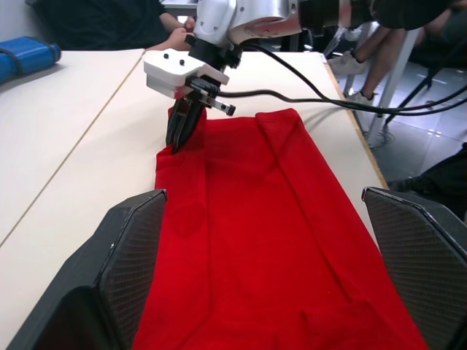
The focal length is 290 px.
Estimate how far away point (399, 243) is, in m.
0.08
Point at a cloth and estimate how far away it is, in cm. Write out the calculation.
Location: (83, 25)
Endpoints: (48, 25), (162, 25)
Size in pixels = 162 − 48 = 114 px
Physical size ≈ 32.3 cm
Depth = focal length × physical size / size in pixels = 290 × 32.3 / 114 = 82.2 cm
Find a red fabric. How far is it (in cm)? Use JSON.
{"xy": [270, 262], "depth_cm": 25.7}
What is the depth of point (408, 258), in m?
0.08
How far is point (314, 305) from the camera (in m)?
0.23
